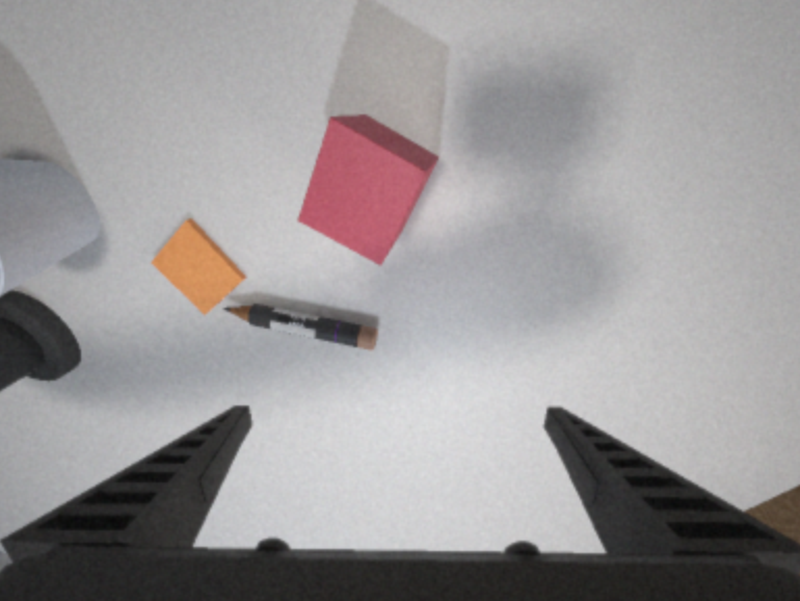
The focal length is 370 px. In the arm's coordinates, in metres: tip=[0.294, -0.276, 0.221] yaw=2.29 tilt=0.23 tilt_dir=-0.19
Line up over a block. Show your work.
Block: pixel (364, 186)
Where the gripper would land: (442, 245)
Offset right in the picture ≈ -0.033 m
Offset up in the picture ≈ 0.044 m
Picture right, in the arm's axes = (cos(yaw), sin(yaw)) = (cos(2.29), sin(2.29)) = (-0.659, 0.752)
Picture up, in the arm's axes = (-sin(yaw), cos(yaw)) = (-0.752, -0.659)
Move = offset right × picture right + offset up × picture up = -0.033 × (-0.659, 0.752) + 0.044 × (-0.752, -0.659) = (-0.011, -0.054) m
New position = tip + move = (0.294, -0.276) + (-0.011, -0.054) = (0.283, -0.330) m
Distance to move = √((-0.011)² + (-0.054)²) = 0.055 m
Lined up before the move (within 0.02 m)? 0.055 ≥ 0.02, so no
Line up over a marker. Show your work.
Marker: pixel (308, 325)
Where the gripper would land: (442, 245)
Offset right in the picture ≈ -0.092 m
Offset up in the picture ≈ -0.059 m
Picture right, in the arm's axes = (cos(yaw), sin(yaw)) = (cos(2.29), sin(2.29)) = (-0.659, 0.752)
Picture up, in the arm's axes = (-sin(yaw), cos(yaw)) = (-0.752, -0.659)
Move = offset right × picture right + offset up × picture up = -0.092 × (-0.659, 0.752) + (-0.059) × (-0.752, -0.659) = (0.105, -0.030) m
New position = tip + move = (0.294, -0.276) + (0.105, -0.030) = (0.399, -0.306) m
Distance to move = √(0.105² + (-0.030)²) = 0.109 m
Lined up before the move (within 0.02 m)? 0.109 ≥ 0.02, so no
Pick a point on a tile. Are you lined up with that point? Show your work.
Tile: pixel (198, 267)
Where the gripper would land: (442, 245)
Offset right in the picture ≈ -0.178 m
Offset up in the picture ≈ -0.024 m
Picture right, in the arm's axes = (cos(yaw), sin(yaw)) = (cos(2.29), sin(2.29)) = (-0.659, 0.752)
Picture up, in the arm's axes = (-sin(yaw), cos(yaw)) = (-0.752, -0.659)
Move = offset right × picture right + offset up × picture up = -0.178 × (-0.659, 0.752) + (-0.024) × (-0.752, -0.659) = (0.135, -0.118) m
New position = tip + move = (0.294, -0.276) + (0.135, -0.118) = (0.429, -0.394) m
Distance to move = √(0.135² + (-0.118)²) = 0.179 m
Lined up (within 0.02 m)? 0.179 ≥ 0.02, so no
